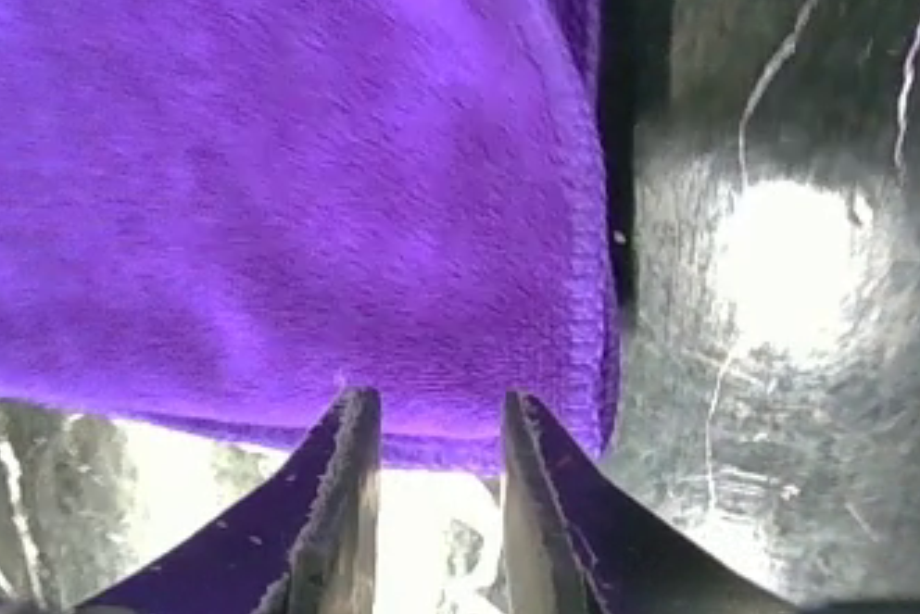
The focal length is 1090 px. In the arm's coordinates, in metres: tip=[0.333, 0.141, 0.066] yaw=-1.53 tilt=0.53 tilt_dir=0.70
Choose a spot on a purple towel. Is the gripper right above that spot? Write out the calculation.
Purple towel: pixel (79, 12)
Spot straight below the gripper: (528, 279)
Gap right in the image ≈ -0.085 m
Gap up in the image ≈ 0.041 m
Image right, in the arm's axes = (cos(yaw), sin(yaw)) = (cos(-1.53), sin(-1.53)) = (0.041, -0.999)
Image up, in the arm's axes = (-sin(yaw), cos(yaw)) = (0.999, 0.041)
Move = gap right × image right + gap up × image up = -0.085 × (0.041, -0.999) + 0.041 × (0.999, 0.041) = (0.037, 0.087) m
New position = tip + move = (0.333, 0.141) + (0.037, 0.087) = (0.370, 0.228) m
Distance to move = √(0.037² + 0.087²) = 0.095 m
Lined up (within 0.02 m)? 0.095 ≥ 0.02, so no
